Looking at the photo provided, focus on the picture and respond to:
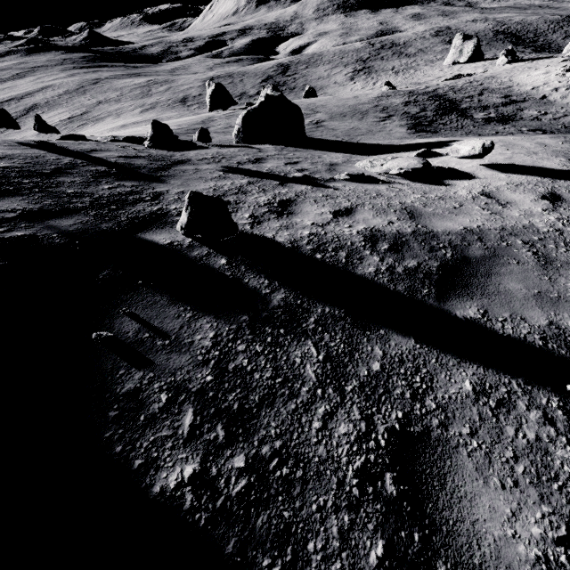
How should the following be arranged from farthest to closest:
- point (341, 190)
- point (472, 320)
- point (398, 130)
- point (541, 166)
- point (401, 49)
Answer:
1. point (401, 49)
2. point (398, 130)
3. point (541, 166)
4. point (341, 190)
5. point (472, 320)

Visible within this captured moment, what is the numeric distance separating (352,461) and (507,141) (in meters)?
12.3

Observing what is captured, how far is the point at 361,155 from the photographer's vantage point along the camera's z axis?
32.7 ft

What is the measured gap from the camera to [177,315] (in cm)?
265

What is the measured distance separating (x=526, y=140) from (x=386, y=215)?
30.9 ft

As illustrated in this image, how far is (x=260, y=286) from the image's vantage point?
9.91ft

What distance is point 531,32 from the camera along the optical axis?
76.2 meters

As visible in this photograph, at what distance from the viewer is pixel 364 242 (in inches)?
149

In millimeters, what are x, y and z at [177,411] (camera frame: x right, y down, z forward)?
(-761, 894, 2021)

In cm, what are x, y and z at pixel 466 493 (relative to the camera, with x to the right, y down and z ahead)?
(112, 129, 176)

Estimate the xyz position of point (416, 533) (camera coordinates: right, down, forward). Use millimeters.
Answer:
(741, 1400, 1608)

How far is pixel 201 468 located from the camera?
178 cm

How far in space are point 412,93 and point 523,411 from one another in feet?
99.5

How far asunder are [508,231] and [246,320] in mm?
4250

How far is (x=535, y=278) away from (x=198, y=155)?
8289mm

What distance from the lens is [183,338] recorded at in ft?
8.09

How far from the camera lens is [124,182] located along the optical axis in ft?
17.7

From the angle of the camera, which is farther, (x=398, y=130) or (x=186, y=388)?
(x=398, y=130)

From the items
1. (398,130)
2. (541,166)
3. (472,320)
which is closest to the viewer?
(472,320)

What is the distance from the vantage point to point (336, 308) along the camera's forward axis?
2869 mm

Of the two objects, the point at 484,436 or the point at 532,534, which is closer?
the point at 532,534

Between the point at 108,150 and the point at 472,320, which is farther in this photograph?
the point at 108,150

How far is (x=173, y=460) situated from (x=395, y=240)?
350 cm
